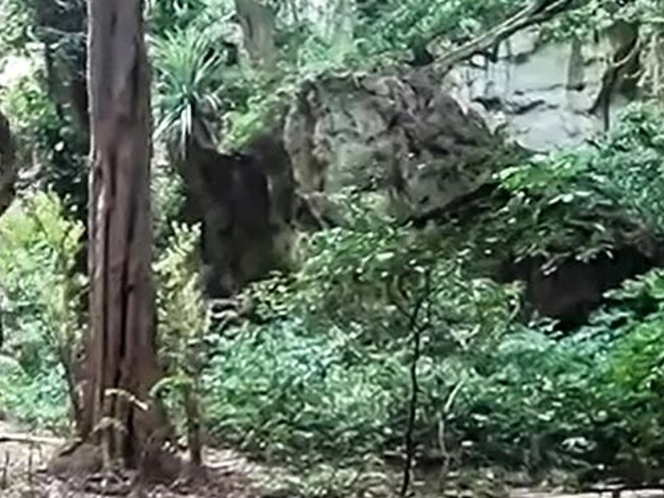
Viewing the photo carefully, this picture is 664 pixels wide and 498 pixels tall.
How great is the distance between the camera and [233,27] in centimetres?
1810

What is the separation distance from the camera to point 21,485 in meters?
9.52

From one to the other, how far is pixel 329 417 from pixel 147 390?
1.34 metres

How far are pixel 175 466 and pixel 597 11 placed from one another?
10.1 metres

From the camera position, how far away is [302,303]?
34.2ft

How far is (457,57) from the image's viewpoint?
17452mm

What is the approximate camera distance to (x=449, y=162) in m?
17.0

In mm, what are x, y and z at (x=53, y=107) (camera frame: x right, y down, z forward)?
(-2533, -1281, 14721)

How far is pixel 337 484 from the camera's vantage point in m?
9.40

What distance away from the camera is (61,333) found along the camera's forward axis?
36.6 ft

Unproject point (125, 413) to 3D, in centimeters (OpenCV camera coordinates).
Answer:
(-125, 100, 978)

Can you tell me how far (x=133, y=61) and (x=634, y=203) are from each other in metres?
6.35

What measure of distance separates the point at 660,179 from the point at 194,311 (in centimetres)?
641

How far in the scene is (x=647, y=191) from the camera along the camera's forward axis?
602 inches

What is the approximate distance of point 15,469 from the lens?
9974 mm

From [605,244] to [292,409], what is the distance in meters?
3.47

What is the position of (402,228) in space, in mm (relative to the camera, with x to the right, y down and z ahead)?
(414, -121, 9742)
